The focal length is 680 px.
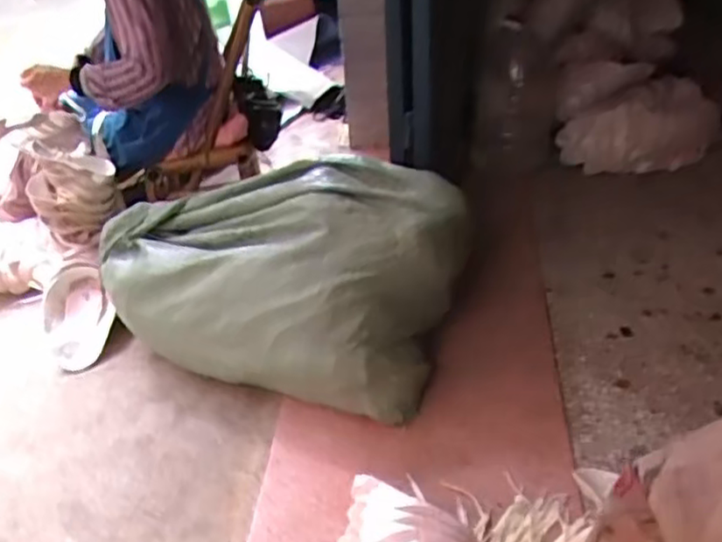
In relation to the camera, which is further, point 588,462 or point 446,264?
point 446,264

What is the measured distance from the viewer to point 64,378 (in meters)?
1.45

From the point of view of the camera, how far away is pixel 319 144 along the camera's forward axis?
97.92 inches

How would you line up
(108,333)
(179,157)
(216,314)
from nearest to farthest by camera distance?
(216,314) → (108,333) → (179,157)

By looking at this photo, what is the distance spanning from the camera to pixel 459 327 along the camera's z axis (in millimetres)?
1494

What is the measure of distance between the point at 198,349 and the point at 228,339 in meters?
0.11

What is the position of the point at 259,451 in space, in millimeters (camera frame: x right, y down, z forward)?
(-184, 325, 1215)

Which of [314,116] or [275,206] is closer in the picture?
[275,206]

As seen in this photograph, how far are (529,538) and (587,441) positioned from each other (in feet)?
0.74

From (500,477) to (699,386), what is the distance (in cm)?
42.2

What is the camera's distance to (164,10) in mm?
1504

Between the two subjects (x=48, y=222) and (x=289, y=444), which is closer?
(x=289, y=444)

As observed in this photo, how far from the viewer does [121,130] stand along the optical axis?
165.2 cm

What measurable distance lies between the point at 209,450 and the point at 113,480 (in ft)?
0.59

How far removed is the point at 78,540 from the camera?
1.10m

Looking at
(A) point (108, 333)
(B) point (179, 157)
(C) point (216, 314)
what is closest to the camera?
(C) point (216, 314)

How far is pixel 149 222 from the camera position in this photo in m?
1.38

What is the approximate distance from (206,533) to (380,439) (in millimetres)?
333

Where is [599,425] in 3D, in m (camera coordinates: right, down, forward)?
(0.406, 0.266, 1.217)

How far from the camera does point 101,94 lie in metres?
1.49

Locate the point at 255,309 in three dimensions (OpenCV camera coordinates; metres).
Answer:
(-0.197, 0.071, 1.248)

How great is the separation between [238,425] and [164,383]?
0.21 m

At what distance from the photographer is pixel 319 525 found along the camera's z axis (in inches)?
42.63
